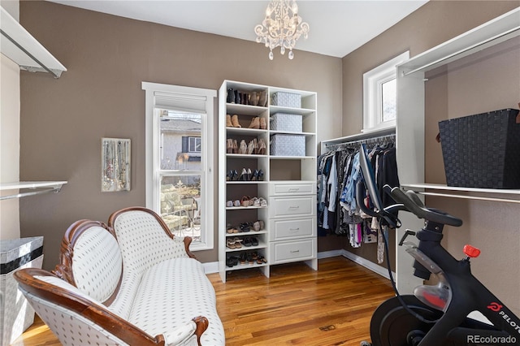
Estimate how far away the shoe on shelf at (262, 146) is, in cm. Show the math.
Opposite edges: (262, 138), (262, 154)
True size ≈ 19.7 cm
Apparent size = 154 − 138 = 16 px
Focal length ≈ 240 px
Depth = focal length × true size ÷ apparent size = 240 × 19.7 ÷ 16 = 295.5 cm
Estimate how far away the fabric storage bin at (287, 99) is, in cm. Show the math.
Opposite edges: (270, 98), (301, 101)
True size ≈ 38.0 cm
Apparent size = √((301 − 270)² + (101 − 98)²) = 31 px
Depth = focal length × true size ÷ apparent size = 240 × 38.0 ÷ 31 = 294.2 cm
